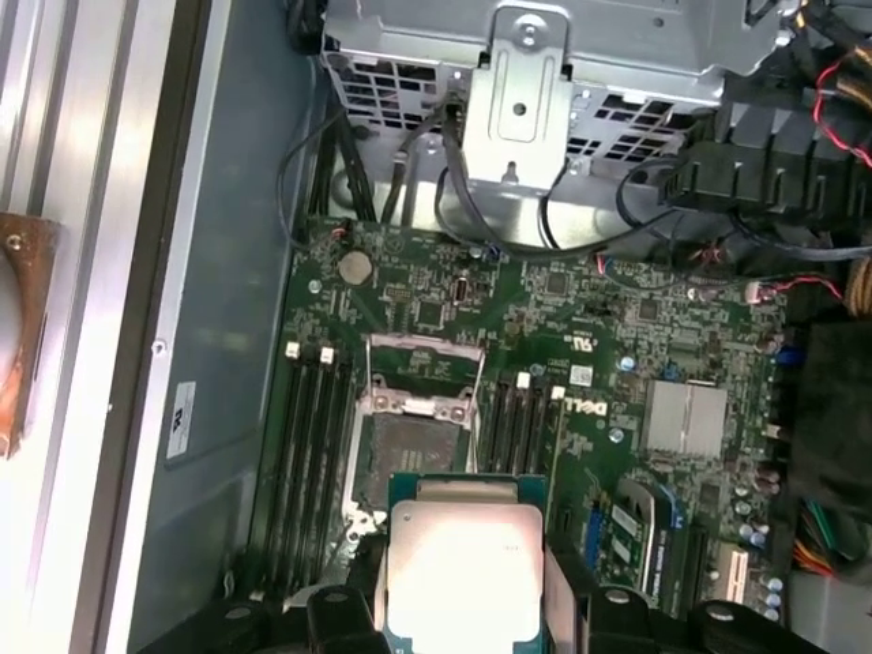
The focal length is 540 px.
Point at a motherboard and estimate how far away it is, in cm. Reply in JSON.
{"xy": [438, 354], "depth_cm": 33.0}
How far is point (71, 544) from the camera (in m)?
0.347
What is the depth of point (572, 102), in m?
0.254
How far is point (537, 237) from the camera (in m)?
0.346
